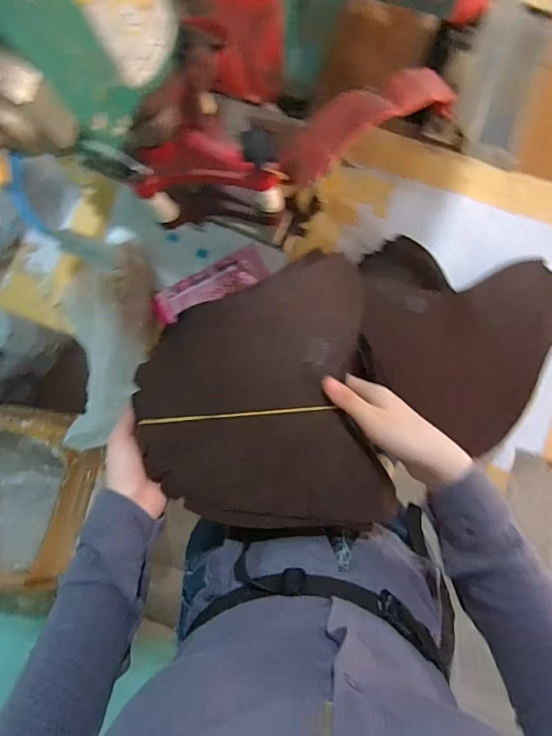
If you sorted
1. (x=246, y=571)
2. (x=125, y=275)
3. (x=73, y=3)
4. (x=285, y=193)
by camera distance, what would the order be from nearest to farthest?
(x=73, y=3), (x=246, y=571), (x=285, y=193), (x=125, y=275)

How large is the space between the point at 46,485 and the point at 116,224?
26.07 inches

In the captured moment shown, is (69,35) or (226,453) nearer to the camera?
(69,35)

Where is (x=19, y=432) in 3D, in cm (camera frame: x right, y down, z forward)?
(-60.2, 15.1, 104.9)

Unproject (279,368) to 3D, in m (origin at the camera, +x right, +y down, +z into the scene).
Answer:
(0.003, 0.000, 0.419)

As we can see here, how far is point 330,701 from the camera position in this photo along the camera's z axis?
234 mm

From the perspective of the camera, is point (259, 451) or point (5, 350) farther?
point (5, 350)

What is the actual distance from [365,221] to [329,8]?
0.923ft

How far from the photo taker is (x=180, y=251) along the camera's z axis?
648 mm

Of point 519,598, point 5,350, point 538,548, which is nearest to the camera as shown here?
point 519,598

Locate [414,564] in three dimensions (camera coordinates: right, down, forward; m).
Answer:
(0.139, 0.198, 0.451)

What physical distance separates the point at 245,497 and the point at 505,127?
24.36 inches

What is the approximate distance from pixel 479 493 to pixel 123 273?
48.4 cm

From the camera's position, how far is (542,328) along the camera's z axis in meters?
0.542

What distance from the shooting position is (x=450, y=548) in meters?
0.389

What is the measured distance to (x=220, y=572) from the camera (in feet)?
1.403

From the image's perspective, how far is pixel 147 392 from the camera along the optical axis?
0.424 metres

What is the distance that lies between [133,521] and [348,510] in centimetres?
19.8

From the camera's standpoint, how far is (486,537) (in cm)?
36.5

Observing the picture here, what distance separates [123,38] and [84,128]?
0.199 ft

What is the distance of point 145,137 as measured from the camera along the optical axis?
418 millimetres

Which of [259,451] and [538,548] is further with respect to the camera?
[538,548]

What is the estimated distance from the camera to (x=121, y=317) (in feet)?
1.934
